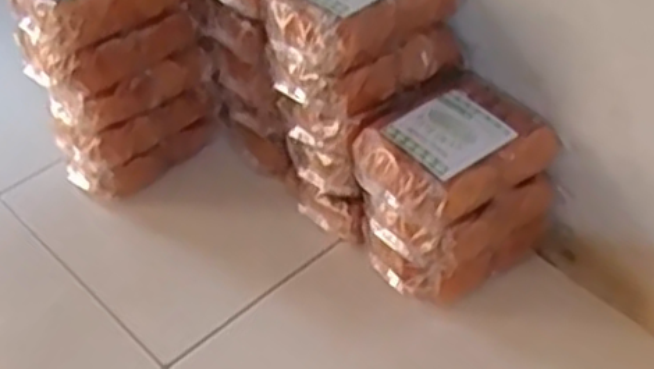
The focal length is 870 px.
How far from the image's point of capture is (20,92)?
167.4 centimetres

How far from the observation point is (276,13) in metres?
0.90

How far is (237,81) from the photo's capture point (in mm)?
1064

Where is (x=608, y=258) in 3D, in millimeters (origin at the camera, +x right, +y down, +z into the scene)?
(295, 77, 918)

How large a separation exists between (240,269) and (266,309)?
6.2 cm

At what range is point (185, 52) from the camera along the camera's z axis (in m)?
1.05

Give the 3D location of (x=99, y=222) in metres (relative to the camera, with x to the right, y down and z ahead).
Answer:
(-0.284, 0.046, 1.094)

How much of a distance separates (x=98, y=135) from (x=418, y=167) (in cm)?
41.9

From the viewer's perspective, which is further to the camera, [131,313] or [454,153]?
[131,313]

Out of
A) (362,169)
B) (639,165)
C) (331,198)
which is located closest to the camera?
(639,165)

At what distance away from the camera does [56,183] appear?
1.14 metres

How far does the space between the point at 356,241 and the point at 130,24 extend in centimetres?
35.7

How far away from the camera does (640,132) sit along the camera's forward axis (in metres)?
0.77

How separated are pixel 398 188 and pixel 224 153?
35.4 cm

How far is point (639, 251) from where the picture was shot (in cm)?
87.2

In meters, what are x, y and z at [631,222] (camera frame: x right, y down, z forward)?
(0.297, 0.036, 0.855)

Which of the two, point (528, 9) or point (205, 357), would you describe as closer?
point (528, 9)

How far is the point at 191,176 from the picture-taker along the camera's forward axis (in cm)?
113.7

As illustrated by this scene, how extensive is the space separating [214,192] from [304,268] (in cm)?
17.6

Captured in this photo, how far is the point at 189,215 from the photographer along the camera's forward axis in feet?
3.57

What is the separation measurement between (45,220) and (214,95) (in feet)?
0.87

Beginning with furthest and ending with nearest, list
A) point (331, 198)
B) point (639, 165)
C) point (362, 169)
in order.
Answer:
point (331, 198), point (362, 169), point (639, 165)

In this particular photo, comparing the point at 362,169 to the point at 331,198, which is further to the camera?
the point at 331,198
